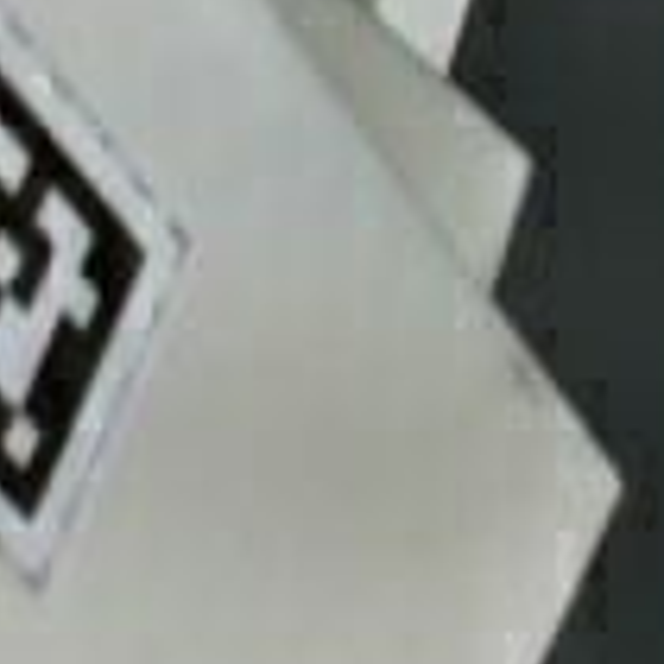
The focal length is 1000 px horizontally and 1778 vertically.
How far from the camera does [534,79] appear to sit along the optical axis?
278 millimetres

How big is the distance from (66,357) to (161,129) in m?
0.02

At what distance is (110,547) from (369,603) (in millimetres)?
27

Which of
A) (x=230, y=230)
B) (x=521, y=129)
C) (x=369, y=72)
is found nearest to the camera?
(x=230, y=230)

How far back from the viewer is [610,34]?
0.28 meters

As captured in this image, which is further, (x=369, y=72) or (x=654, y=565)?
(x=654, y=565)

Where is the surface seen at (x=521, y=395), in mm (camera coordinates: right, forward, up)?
(20, 105, -4)

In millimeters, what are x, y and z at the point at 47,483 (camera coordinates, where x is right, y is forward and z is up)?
(-28, 98, -8)

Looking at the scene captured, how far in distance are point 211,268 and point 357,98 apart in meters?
0.04

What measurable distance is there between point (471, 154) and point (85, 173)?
0.06 meters

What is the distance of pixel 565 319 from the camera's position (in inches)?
11.48

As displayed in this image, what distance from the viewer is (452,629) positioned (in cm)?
10.8

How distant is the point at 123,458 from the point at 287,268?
0.77 inches

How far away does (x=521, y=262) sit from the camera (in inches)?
11.27

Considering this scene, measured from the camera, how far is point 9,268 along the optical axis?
9.4 cm

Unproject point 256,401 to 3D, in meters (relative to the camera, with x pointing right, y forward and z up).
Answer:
(-0.008, 0.101, -0.004)

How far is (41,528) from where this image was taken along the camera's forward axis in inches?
3.88

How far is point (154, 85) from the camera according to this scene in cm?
9.4

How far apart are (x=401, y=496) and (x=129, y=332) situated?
0.097ft

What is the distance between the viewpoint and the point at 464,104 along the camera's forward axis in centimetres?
13.5

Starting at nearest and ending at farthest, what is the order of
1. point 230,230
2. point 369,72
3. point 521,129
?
point 230,230, point 369,72, point 521,129

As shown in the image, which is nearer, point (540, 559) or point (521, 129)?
point (540, 559)
